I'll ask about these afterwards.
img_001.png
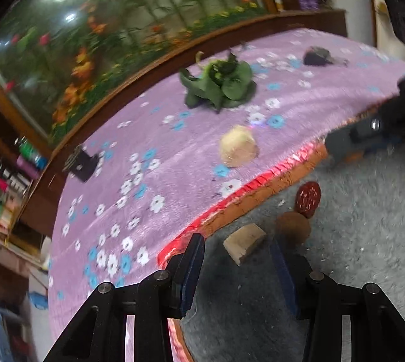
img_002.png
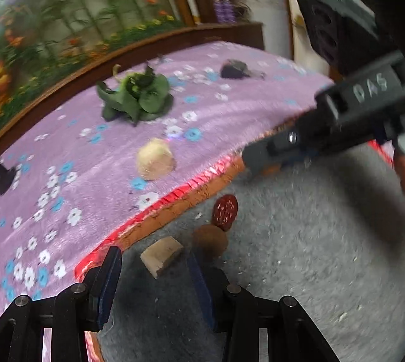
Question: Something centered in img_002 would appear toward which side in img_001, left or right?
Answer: right

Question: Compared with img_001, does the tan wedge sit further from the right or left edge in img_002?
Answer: right

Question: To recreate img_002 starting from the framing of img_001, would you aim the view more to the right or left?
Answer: right

